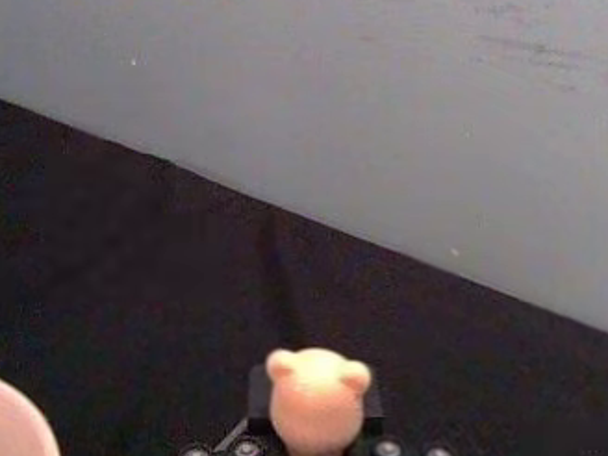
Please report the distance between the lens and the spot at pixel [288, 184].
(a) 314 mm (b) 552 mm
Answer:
b
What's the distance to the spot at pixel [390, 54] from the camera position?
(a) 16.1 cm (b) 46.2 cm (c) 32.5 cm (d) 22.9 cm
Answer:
b
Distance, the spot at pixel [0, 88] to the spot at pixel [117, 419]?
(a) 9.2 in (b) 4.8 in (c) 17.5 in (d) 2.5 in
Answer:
c
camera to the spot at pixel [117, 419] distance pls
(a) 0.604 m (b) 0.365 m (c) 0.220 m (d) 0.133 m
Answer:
b
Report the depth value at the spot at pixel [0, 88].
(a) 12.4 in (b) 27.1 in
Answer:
b
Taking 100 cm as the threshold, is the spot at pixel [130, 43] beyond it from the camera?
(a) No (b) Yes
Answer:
a
